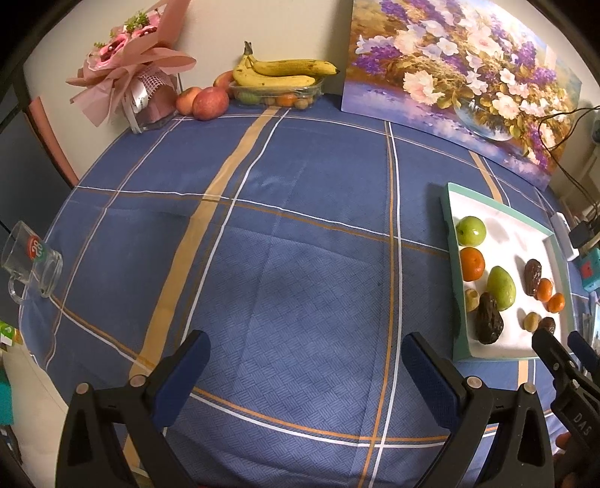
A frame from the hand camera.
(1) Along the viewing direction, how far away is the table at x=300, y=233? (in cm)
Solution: 24.6 cm from the camera.
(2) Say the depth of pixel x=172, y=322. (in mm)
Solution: Approximately 196 mm.
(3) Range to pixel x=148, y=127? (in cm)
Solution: Depth: 36.6 cm.
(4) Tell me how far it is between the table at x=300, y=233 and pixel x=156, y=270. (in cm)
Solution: 16.9 cm
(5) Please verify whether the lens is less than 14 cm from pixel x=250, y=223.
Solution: Nope.
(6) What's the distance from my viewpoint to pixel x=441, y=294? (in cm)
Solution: That's 21.7 cm.
